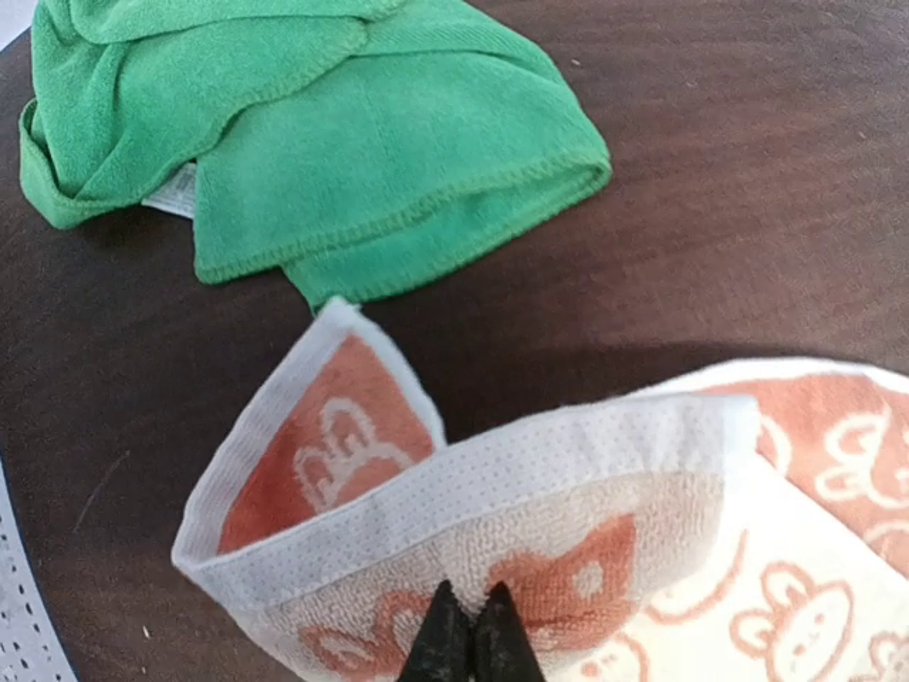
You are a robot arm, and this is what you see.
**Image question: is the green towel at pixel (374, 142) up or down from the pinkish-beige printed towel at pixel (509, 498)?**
up

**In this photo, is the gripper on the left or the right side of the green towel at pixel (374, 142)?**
right

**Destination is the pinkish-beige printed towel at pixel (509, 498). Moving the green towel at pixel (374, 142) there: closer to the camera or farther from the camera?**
closer

